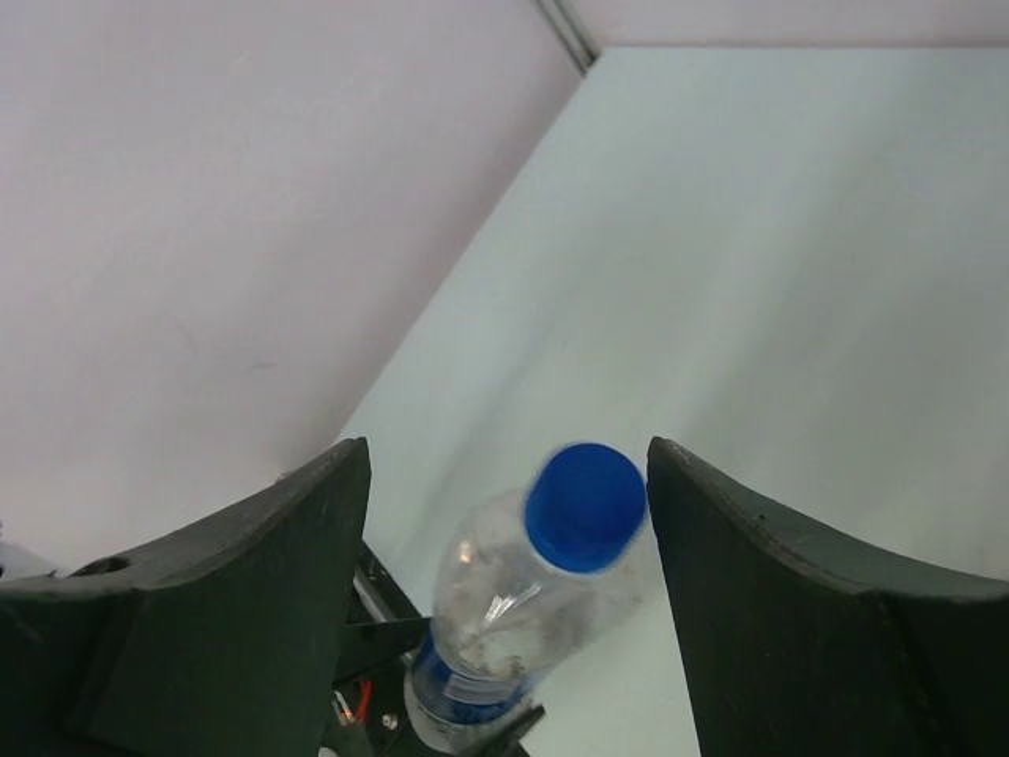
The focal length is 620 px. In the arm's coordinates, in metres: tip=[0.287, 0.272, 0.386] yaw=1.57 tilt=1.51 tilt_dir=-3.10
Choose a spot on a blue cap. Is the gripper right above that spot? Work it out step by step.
Blue cap: at (587, 503)
Where the gripper would land: (538, 473)
Offset right in the image ≈ 0.010 m
Offset up in the image ≈ -0.009 m
Image right, in the arm's axes = (cos(yaw), sin(yaw)) = (cos(1.57), sin(1.57)) = (0.001, 1.000)
Image up, in the arm's axes = (-sin(yaw), cos(yaw)) = (-1.000, 0.001)
Move = offset right * image right + offset up * image up = 0.010 * (0.001, 1.000) + (-0.009) * (-1.000, 0.001) = (0.009, 0.010) m
Target = tip + move = (0.287, 0.272) + (0.009, 0.010) = (0.296, 0.282) m
Distance to move = sqrt(0.009^2 + 0.010^2) = 0.013 m
Lined up (within 0.02 m)? 0.013 < 0.02, so yes
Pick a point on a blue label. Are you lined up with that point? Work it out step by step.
Blue label: at (461, 697)
Where the gripper would land: (538, 473)
Offset right in the image ≈ -0.100 m
Offset up in the image ≈ -0.034 m
Image right, in the arm's axes = (cos(yaw), sin(yaw)) = (cos(1.57), sin(1.57)) = (0.001, 1.000)
Image up, in the arm's axes = (-sin(yaw), cos(yaw)) = (-1.000, 0.001)
Move = offset right * image right + offset up * image up = -0.100 * (0.001, 1.000) + (-0.034) * (-1.000, 0.001) = (0.034, -0.100) m
Target = tip + move = (0.287, 0.272) + (0.034, -0.100) = (0.321, 0.172) m
Distance to move = sqrt(0.034^2 + (-0.100)^2) = 0.106 m
Lined up (within 0.02 m)? 0.106 >= 0.02, so no
